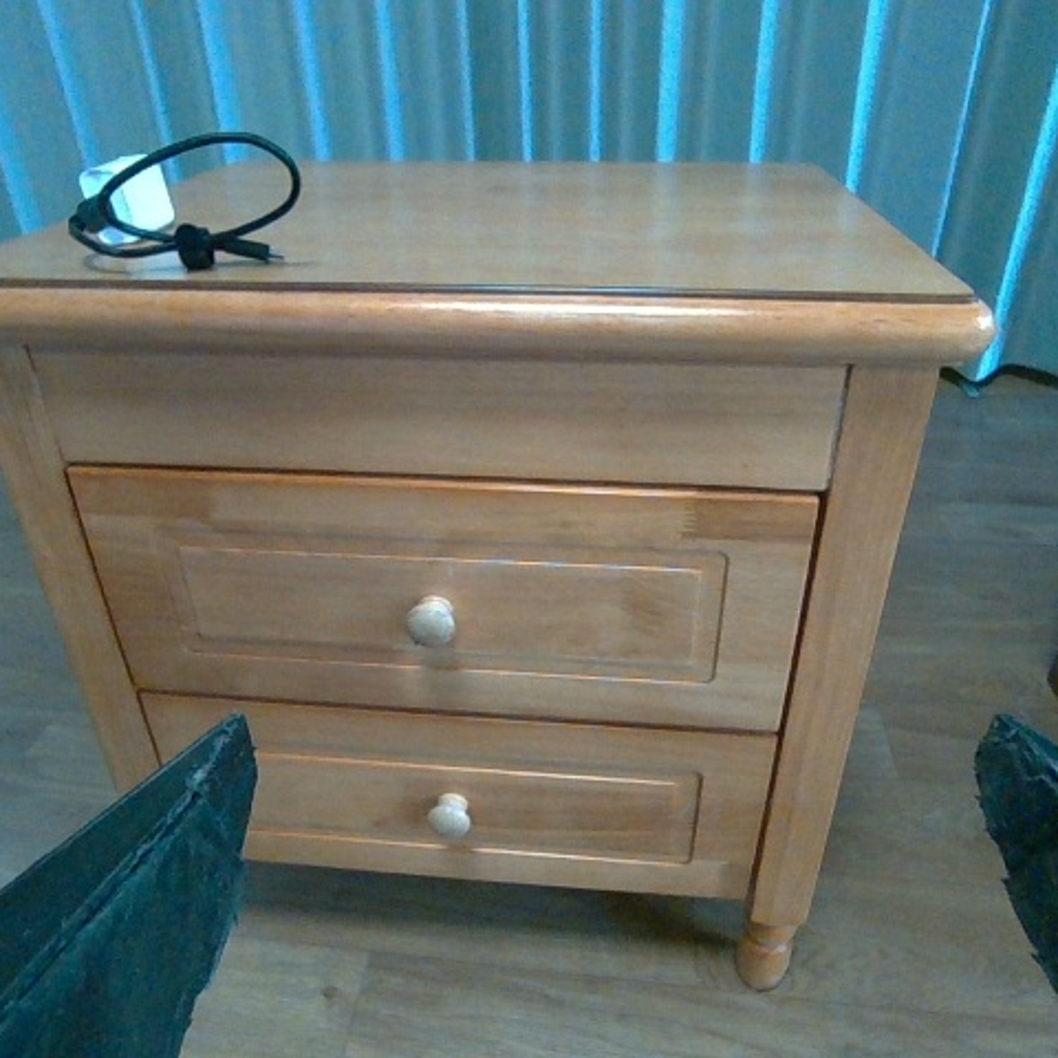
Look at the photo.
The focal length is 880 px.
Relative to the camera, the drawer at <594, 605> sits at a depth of 44 cm.
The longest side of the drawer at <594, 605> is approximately 37 cm.
